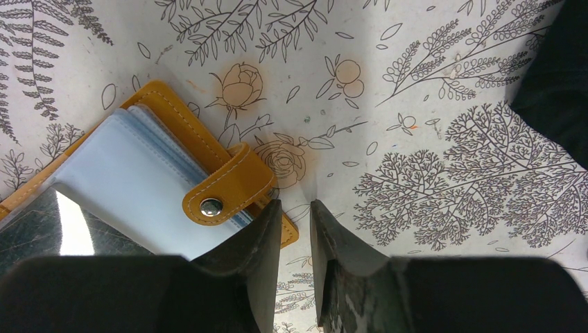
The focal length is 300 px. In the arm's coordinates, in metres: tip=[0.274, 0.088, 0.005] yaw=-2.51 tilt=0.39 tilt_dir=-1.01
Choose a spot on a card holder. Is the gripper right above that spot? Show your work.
Card holder: pixel (238, 184)
Spot straight below the gripper: (295, 201)
Offset right in the image: about -0.024 m
Offset up in the image: about 0.021 m
Image right, in the arm's axes = (cos(yaw), sin(yaw)) = (cos(-2.51), sin(-2.51)) = (-0.807, -0.590)
Image up, in the arm's axes = (-sin(yaw), cos(yaw)) = (0.590, -0.807)
Move = offset right * image right + offset up * image up = -0.024 * (-0.807, -0.590) + 0.021 * (0.590, -0.807) = (0.032, -0.003) m
Goal = tip + move = (0.274, 0.088) + (0.032, -0.003) = (0.306, 0.085) m
Length of the move = sqrt(0.032^2 + (-0.003)^2) = 0.032 m
Lined up (within 0.02 m)? 0.032 >= 0.02, so no
